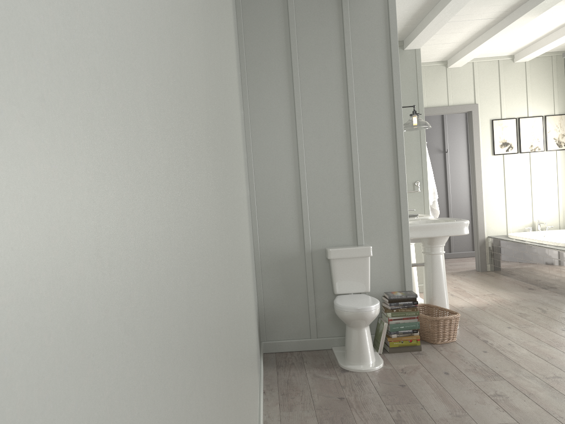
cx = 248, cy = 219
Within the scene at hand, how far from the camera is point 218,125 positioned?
1.30 metres

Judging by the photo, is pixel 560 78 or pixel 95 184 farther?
pixel 560 78

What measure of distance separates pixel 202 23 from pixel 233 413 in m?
0.90

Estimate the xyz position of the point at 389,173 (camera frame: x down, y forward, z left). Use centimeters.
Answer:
(-35, 367, -106)

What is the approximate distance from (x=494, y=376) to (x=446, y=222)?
125cm

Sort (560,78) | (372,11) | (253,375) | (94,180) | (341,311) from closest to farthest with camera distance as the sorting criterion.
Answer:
(94,180)
(253,375)
(341,311)
(372,11)
(560,78)

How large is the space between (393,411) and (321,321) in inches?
45.6

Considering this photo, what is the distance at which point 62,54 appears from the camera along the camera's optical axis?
0.91 feet

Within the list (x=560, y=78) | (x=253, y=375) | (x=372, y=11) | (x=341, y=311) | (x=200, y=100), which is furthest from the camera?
(x=560, y=78)

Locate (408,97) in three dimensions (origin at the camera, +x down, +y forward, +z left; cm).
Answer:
(-134, 536, -176)

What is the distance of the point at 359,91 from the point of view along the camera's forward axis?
3.64 metres

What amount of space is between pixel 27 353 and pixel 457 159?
825 centimetres

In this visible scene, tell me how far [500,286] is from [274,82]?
3.65 m

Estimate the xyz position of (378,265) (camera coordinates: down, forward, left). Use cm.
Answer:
(35, 370, -99)

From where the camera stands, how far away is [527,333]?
378cm

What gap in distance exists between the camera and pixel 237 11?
3.64 meters

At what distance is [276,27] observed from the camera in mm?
3641

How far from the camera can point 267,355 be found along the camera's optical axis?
370 cm

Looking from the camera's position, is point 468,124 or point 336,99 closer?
point 336,99

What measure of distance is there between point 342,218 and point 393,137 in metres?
0.71

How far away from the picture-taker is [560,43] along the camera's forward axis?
556 centimetres

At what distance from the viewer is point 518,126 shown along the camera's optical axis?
633 cm

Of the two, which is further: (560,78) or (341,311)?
(560,78)
